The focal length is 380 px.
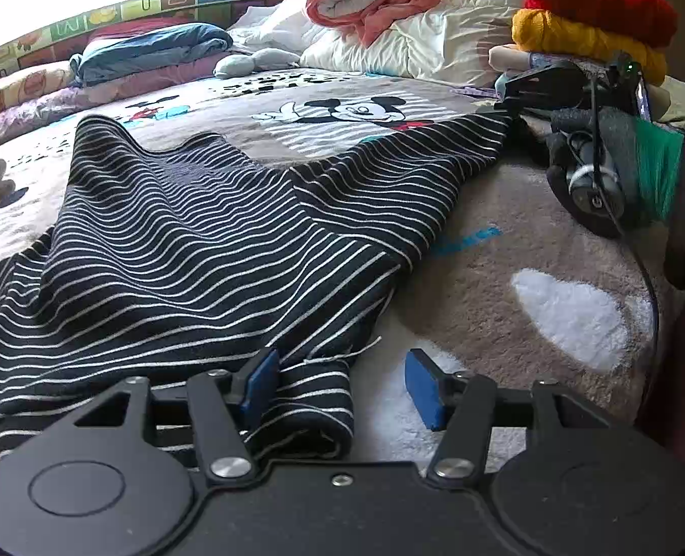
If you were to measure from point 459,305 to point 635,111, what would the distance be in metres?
0.222

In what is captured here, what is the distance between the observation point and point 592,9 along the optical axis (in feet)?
0.798

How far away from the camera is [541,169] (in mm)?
328

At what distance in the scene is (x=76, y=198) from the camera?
242 mm

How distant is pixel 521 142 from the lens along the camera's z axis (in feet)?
1.167

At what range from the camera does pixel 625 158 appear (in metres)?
0.192

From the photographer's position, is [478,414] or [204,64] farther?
[204,64]

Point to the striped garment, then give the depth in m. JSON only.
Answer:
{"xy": [200, 246], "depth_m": 0.207}

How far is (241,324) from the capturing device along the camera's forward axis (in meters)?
0.167

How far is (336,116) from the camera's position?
1.560 ft

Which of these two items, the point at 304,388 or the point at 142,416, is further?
the point at 304,388

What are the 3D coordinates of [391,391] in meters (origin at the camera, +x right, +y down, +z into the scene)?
(0.020, 0.047, 0.150)

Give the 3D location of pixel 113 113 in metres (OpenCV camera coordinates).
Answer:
(-0.543, -0.385, 0.710)

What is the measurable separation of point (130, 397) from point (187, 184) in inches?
9.55

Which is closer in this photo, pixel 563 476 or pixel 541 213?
pixel 563 476

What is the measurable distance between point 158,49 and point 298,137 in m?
0.982

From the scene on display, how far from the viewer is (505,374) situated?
0.152 metres

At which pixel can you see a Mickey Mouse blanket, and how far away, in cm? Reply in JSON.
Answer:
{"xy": [342, 112], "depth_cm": 49.5}

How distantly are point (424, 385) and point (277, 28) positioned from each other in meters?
1.329
